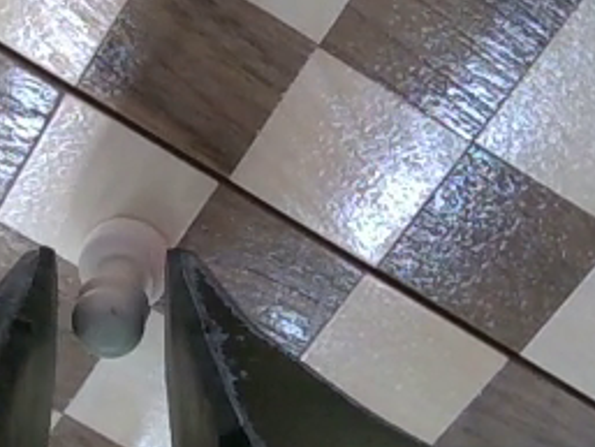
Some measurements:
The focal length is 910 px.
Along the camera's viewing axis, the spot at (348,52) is 0.15 meters out.
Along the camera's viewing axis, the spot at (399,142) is 0.16 meters out.
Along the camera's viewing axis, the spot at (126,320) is 0.14 meters out.
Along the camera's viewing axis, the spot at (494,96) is 0.15 meters out.
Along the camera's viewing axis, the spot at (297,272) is 0.17 meters out.
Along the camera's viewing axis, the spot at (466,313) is 0.17 meters out.
